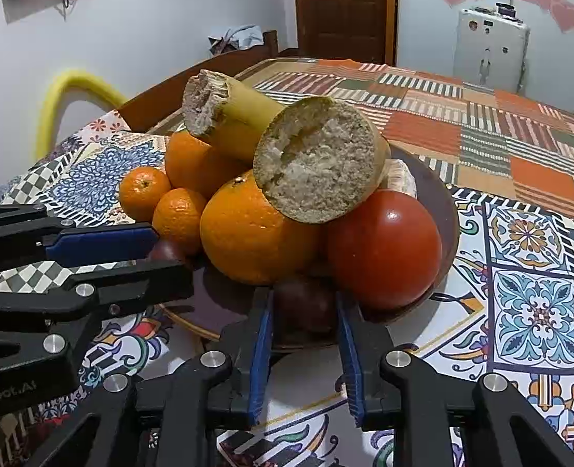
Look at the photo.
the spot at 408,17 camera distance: 59.7 inches
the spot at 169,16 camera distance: 52.5 inches
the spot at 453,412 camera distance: 2.5 inches
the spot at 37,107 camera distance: 35.2 inches
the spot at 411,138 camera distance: 26.0 inches
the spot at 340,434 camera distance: 4.5 inches
